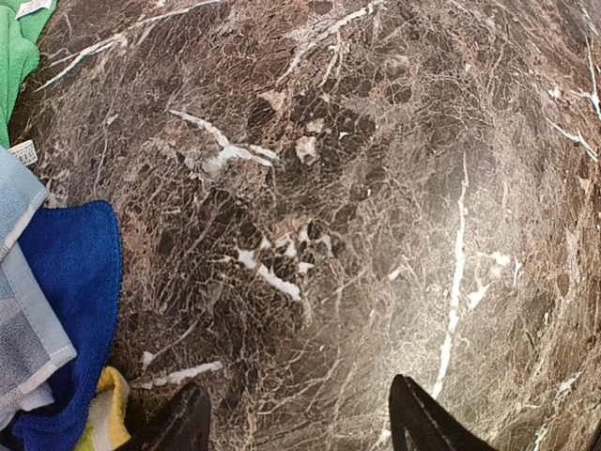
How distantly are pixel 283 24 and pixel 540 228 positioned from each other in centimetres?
21.9

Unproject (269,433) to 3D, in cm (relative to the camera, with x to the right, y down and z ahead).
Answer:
(-1.2, 11.2, 15.0)

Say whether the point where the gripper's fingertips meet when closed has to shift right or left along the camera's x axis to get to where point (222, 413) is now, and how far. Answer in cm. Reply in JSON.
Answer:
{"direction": "left", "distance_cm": 4.0}

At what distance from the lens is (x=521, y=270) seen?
168 millimetres

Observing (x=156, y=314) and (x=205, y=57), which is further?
(x=205, y=57)

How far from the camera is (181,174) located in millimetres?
167

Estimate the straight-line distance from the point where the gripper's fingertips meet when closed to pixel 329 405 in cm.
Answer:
7.6

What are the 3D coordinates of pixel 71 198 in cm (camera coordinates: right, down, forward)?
(-13.3, -1.7, 16.2)

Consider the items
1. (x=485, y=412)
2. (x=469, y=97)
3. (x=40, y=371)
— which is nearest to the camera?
(x=40, y=371)

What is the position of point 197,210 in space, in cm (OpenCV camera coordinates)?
(-5.0, -0.8, 16.5)

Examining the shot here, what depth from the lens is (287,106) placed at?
0.574ft

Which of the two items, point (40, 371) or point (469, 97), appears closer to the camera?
point (40, 371)

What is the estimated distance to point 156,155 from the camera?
0.168 metres

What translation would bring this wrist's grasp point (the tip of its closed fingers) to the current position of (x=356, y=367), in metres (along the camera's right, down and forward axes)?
(0.031, 0.021, 0.065)

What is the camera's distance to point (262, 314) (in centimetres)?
15.9

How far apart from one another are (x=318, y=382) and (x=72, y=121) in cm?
21.8

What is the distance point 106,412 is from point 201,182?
0.436 ft

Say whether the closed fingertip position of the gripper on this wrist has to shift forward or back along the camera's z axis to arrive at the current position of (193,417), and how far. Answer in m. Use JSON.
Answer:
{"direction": "back", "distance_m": 0.022}

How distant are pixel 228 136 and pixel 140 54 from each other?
0.092 meters

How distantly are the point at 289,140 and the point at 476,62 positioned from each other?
155 mm

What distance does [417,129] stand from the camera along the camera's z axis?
17.7 cm

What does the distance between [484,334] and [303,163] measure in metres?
0.146

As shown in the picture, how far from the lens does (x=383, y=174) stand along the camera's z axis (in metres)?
0.172

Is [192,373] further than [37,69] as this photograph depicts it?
No

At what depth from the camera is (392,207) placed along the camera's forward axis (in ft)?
0.556

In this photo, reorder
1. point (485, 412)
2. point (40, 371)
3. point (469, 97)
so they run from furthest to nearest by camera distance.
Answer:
point (469, 97) → point (485, 412) → point (40, 371)

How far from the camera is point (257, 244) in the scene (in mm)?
164
